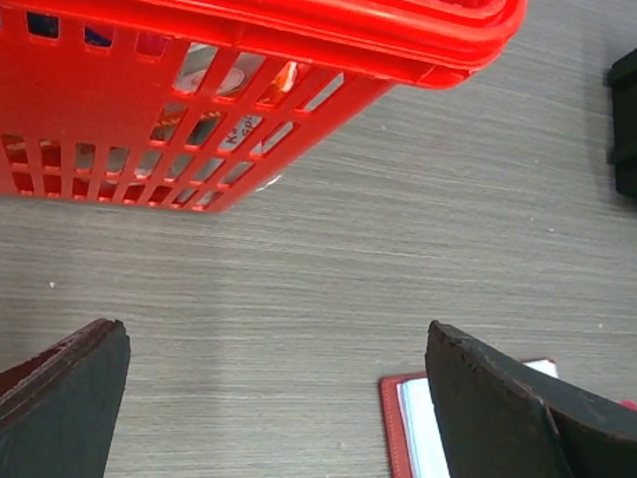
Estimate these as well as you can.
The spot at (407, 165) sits 17.3 inches from the camera.
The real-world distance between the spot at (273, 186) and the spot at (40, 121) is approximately 7.6 inches.
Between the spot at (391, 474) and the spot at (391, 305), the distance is 4.5 inches.
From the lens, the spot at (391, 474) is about 14.0 inches away.
